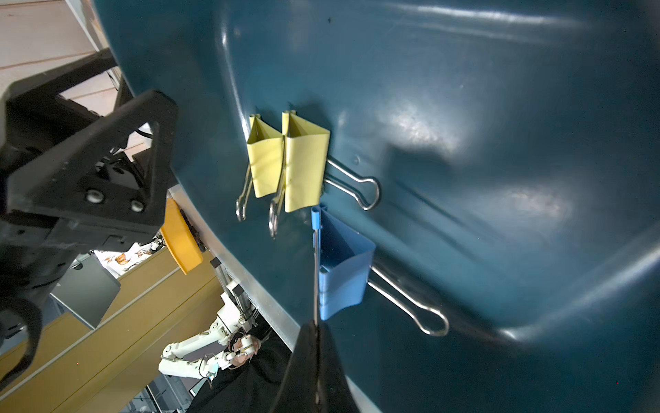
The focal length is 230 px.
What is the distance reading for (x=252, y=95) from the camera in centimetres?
15.5

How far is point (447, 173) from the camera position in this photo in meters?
0.092

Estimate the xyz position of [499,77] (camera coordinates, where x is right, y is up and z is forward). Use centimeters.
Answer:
(5.3, 3.4, 6.7)

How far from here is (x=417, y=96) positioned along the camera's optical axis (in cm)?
8.5

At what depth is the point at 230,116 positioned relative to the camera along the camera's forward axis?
0.173 m

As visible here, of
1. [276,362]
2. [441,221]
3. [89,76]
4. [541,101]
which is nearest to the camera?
[541,101]

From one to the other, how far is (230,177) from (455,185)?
0.166 metres

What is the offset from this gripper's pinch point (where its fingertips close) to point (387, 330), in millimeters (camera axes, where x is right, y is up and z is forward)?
(42, -20, 43)

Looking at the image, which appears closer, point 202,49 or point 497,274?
point 497,274

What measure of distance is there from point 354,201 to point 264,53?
0.093 meters

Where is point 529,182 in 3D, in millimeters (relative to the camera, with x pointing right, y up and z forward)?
(70, 7, 76)

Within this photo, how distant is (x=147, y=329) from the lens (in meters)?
1.760

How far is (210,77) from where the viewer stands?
0.151 metres

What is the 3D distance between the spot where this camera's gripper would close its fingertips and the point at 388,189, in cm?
7.2

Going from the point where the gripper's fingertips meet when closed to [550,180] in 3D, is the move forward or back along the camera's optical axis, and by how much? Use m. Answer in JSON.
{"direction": "back", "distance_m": 0.023}

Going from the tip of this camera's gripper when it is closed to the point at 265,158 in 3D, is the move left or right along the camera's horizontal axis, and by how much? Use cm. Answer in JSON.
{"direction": "left", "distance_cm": 3.3}

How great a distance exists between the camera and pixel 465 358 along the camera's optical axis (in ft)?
0.389

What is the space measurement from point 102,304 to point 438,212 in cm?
120.0

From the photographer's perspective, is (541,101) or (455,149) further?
(455,149)

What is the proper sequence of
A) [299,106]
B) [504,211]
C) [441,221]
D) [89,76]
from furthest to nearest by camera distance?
[89,76] → [299,106] → [441,221] → [504,211]

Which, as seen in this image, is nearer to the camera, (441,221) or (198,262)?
(441,221)

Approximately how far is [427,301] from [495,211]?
0.075 metres

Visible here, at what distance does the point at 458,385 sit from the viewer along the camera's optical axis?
11.2 centimetres

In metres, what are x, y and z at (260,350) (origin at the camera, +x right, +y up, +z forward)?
(-0.226, -0.543, 0.917)

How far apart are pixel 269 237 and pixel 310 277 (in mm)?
47

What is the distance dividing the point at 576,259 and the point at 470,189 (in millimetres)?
38

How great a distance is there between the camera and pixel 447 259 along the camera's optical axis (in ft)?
0.387
